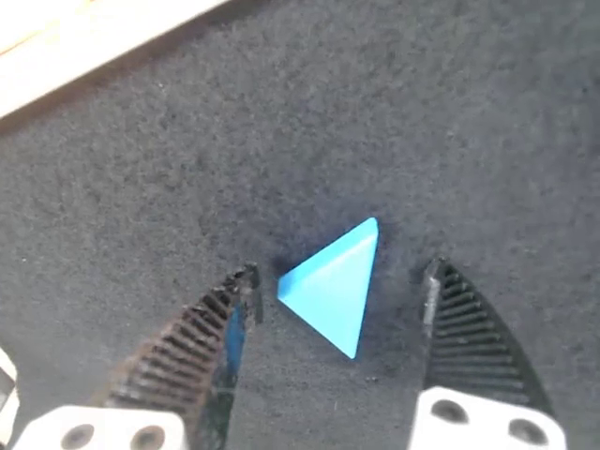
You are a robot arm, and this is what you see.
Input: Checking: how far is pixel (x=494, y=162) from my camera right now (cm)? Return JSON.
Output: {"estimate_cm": 10.4}
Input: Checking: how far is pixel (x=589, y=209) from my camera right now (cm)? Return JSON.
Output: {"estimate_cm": 10.7}
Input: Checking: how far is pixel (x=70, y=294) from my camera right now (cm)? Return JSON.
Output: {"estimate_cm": 14.6}
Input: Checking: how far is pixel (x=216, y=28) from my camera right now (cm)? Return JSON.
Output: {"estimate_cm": 9.8}
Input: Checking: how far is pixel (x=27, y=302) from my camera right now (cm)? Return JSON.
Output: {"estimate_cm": 15.1}
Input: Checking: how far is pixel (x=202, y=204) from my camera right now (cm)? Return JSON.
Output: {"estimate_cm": 12.1}
